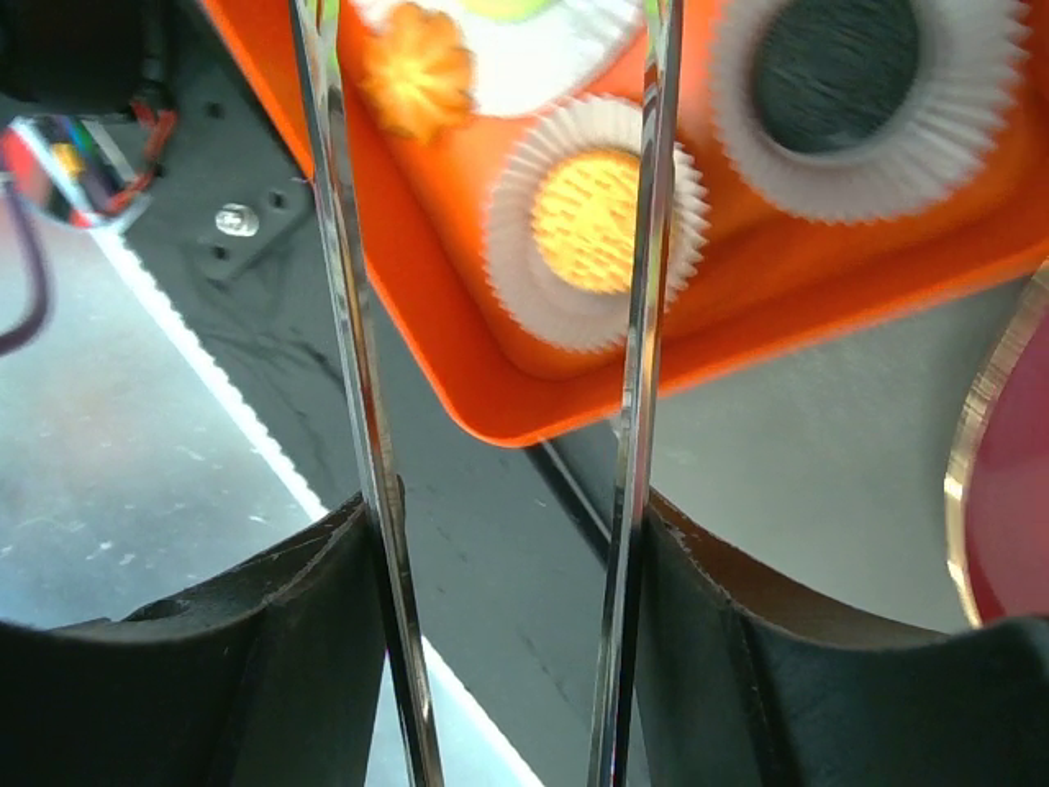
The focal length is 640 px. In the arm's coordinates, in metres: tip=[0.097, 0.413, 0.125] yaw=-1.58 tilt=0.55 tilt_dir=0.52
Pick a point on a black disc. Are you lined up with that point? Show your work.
Black disc: pixel (836, 61)
Going straight down, the gripper lands at: (593, 347)
Offset right in the image ≈ 0.065 m
Offset up in the image ≈ 0.095 m
Image right, in the arm's axes = (cos(yaw), sin(yaw)) = (cos(-1.58), sin(-1.58)) = (-0.009, -1.000)
Image up, in the arm's axes = (-sin(yaw), cos(yaw)) = (1.000, -0.009)
Move = offset right · image right + offset up · image up = 0.065 · (-0.009, -1.000) + 0.095 · (1.000, -0.009) = (0.094, -0.066) m
New position = tip + move = (0.097, 0.413) + (0.094, -0.066) = (0.191, 0.347) m
Distance to move = √(0.094² + (-0.066)²) = 0.115 m
Lined up (within 0.02 m)? 0.115 ≥ 0.02, so no
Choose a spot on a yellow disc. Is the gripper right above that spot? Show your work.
Yellow disc: pixel (584, 212)
Going straight down, the gripper lands at: (593, 347)
Offset right in the image ≈ -0.004 m
Offset up in the image ≈ 0.050 m
Image right, in the arm's axes = (cos(yaw), sin(yaw)) = (cos(-1.58), sin(-1.58)) = (-0.009, -1.000)
Image up, in the arm's axes = (-sin(yaw), cos(yaw)) = (1.000, -0.009)
Move = offset right · image right + offset up · image up = -0.004 · (-0.009, -1.000) + 0.050 · (1.000, -0.009) = (0.050, 0.004) m
New position = tip + move = (0.097, 0.413) + (0.050, 0.004) = (0.147, 0.417) m
Distance to move = √(0.050² + 0.004²) = 0.050 m
Lined up (within 0.02 m)? 0.050 ≥ 0.02, so no
